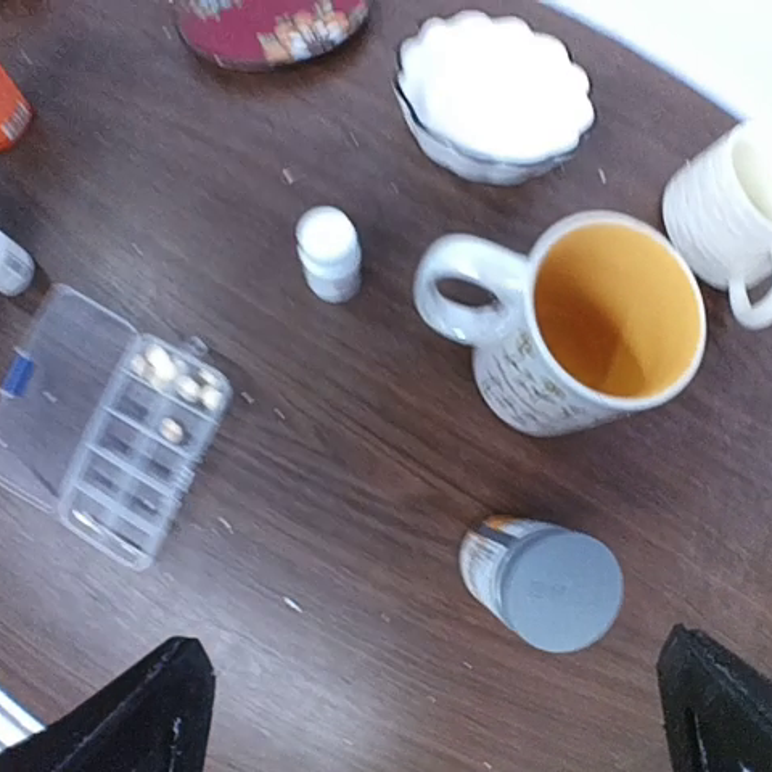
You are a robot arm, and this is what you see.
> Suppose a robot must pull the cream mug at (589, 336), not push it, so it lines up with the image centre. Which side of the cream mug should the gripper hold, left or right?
left
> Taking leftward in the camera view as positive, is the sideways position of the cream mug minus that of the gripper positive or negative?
negative
